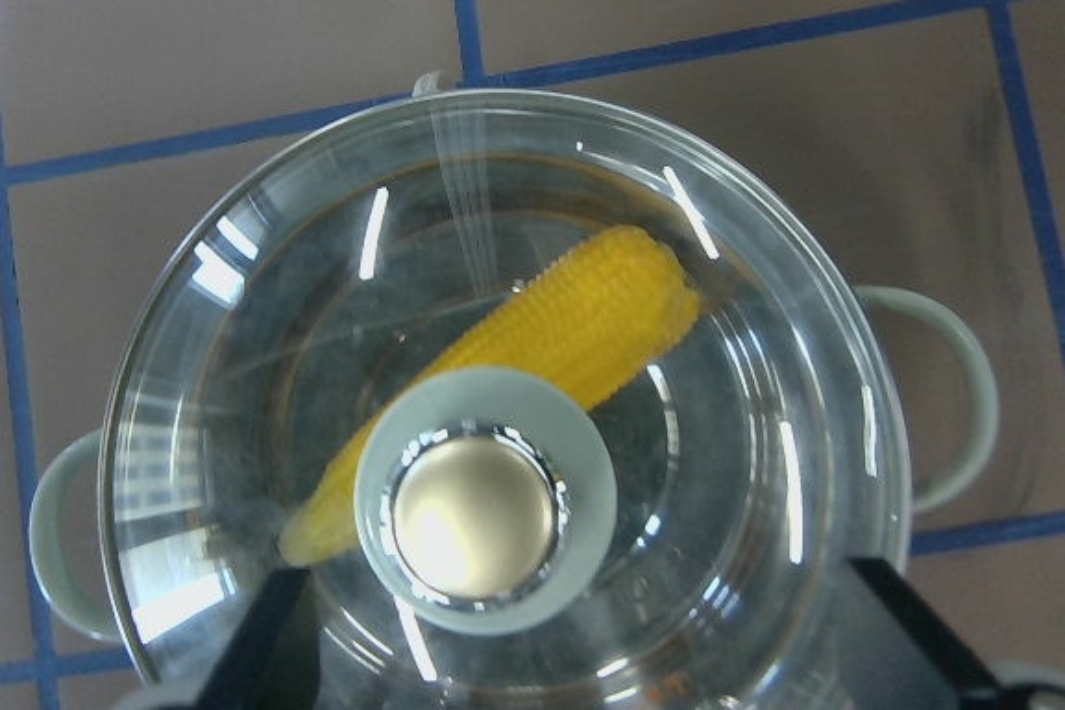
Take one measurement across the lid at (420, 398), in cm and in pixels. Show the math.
Physical span ≈ 23.7 cm
Edges: (114, 396), (896, 402)
Span in pixels = √((896 - 114)² + (402 - 396)²) = 782 px
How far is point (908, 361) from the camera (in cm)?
37.2
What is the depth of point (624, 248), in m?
0.300
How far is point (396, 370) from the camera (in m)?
0.353
